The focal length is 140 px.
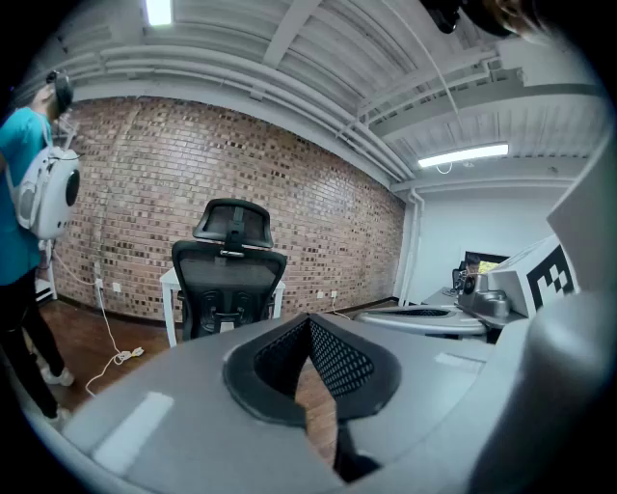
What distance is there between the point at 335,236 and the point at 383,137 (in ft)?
5.337

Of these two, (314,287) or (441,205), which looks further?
(441,205)

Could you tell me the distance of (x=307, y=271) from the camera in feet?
5.981

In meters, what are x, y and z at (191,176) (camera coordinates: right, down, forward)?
(-1.081, -0.655, 1.056)

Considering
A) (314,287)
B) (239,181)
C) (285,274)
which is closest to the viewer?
(239,181)

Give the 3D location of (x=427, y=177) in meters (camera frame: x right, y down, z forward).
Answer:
(2.236, -1.304, 2.116)

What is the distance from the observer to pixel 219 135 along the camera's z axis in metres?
1.117

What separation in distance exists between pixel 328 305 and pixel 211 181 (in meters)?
2.138

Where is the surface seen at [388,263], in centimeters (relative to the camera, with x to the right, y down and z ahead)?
(170.1, 37.0, 285.6)

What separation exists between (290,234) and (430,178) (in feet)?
8.974

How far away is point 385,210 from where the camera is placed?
8.599ft

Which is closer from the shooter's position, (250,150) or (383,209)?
(250,150)

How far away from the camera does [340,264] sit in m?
2.112

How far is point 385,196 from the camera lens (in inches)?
102.04

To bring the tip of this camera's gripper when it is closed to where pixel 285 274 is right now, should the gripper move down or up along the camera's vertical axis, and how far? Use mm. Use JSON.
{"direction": "down", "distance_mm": 275}

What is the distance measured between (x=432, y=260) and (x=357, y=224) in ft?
5.989

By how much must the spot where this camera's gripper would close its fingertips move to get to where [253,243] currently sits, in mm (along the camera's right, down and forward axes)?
(-244, -66, 491)

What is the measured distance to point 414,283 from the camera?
8.605 ft

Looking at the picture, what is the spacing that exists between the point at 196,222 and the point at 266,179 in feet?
2.697

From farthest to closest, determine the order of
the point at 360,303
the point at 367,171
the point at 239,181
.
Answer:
1. the point at 360,303
2. the point at 367,171
3. the point at 239,181

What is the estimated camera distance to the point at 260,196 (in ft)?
4.703

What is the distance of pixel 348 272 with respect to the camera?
7.295 ft

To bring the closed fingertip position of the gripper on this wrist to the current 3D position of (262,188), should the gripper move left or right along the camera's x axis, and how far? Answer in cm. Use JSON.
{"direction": "left", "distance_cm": 48.4}

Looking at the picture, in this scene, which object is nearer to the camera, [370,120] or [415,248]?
[370,120]

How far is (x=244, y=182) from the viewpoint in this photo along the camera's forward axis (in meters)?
1.328

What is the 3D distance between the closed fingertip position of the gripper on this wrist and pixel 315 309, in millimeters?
2036

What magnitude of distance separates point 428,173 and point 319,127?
7.127 feet
